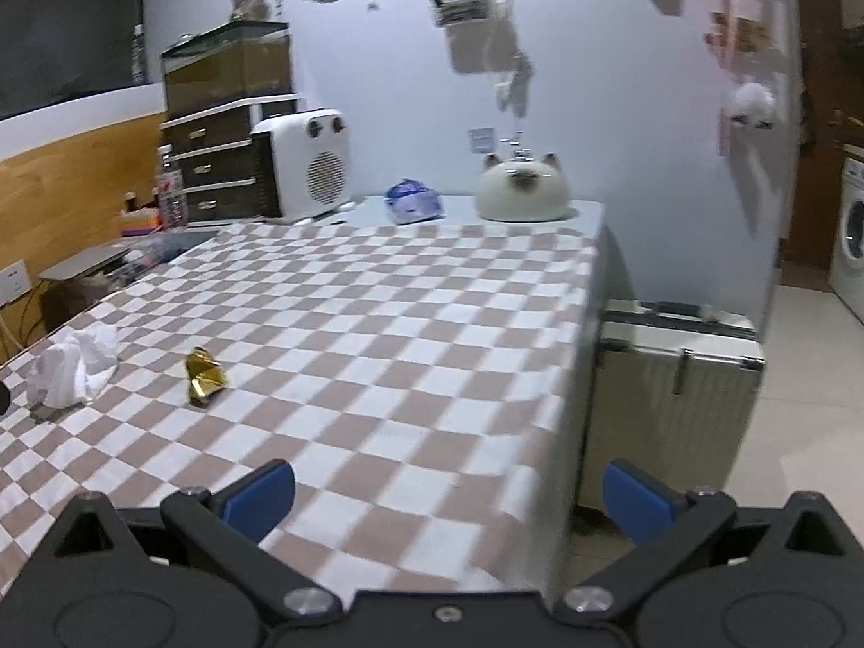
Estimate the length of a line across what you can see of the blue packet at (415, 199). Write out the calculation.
True size ≈ 10.3 cm
Edge pixels: (386, 205), (439, 195)
Size in pixels = √((439 − 386)² + (205 − 195)²) = 54 px
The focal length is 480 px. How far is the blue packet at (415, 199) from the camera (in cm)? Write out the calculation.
Depth = focal length × true size / size in pixels = 480 × 10.3 / 54 = 91.6 cm
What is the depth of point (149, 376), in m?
0.441
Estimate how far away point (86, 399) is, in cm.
39.8
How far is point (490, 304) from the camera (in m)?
0.528
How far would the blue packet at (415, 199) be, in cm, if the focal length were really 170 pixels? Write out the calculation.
Depth = focal length × true size / size in pixels = 170 × 10.3 / 54 = 32.4 cm
